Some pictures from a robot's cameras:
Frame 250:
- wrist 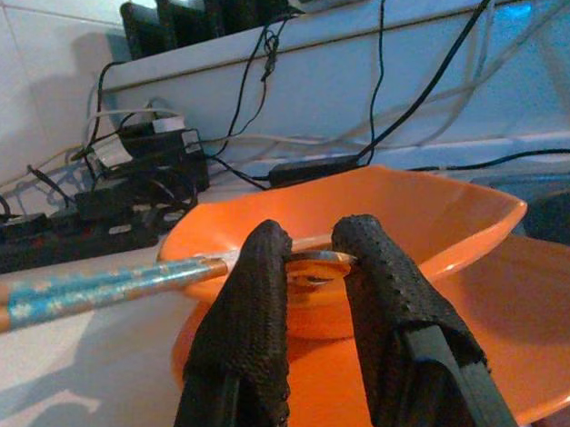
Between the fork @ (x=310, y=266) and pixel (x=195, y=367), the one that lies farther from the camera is the fork @ (x=310, y=266).
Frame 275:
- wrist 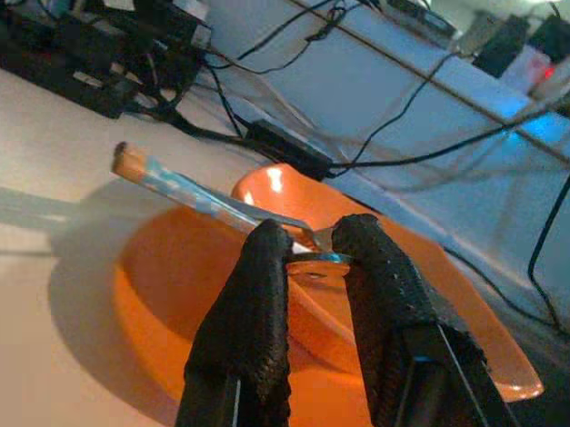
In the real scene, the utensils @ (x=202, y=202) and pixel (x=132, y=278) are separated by 7cm, point to point.
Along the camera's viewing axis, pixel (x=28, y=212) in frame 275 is 21cm out.
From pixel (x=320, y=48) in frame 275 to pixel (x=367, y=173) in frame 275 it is 19cm.
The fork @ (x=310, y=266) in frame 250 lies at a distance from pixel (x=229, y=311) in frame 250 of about 3cm.
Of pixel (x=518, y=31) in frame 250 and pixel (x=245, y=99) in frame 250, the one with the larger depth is pixel (x=245, y=99) in frame 250.
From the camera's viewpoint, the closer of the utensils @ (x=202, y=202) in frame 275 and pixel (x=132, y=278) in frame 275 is the utensils @ (x=202, y=202) in frame 275.
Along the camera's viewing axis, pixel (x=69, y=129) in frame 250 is 63cm out.
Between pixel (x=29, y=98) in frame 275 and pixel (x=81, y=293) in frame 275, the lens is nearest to pixel (x=81, y=293) in frame 275.
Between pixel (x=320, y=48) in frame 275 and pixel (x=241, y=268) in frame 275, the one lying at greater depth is pixel (x=320, y=48) in frame 275.
